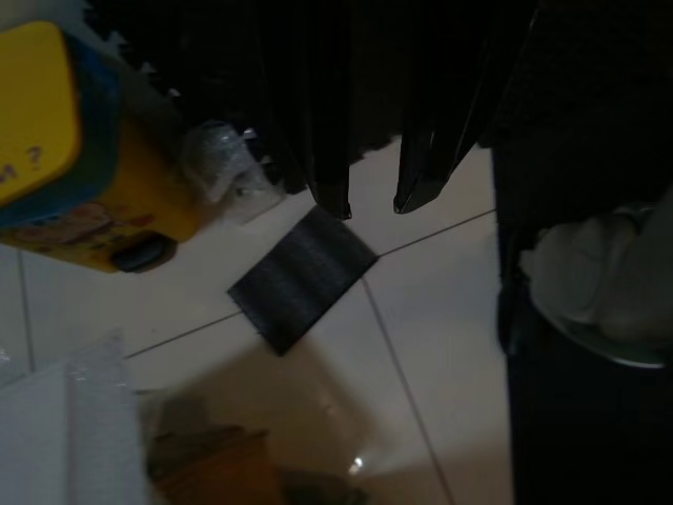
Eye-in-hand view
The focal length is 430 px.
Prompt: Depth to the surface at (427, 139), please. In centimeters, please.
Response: The depth is 7.9 centimeters.

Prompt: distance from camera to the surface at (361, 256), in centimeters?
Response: The surface at (361, 256) sits about 71.5 centimeters away.

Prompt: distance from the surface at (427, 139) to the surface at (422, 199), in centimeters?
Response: approx 2.2 centimeters

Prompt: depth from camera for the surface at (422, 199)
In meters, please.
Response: 0.099 meters or so.

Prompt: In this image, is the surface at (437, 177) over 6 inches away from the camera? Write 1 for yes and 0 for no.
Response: 0

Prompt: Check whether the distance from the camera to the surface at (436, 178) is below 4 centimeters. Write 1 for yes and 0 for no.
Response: 0

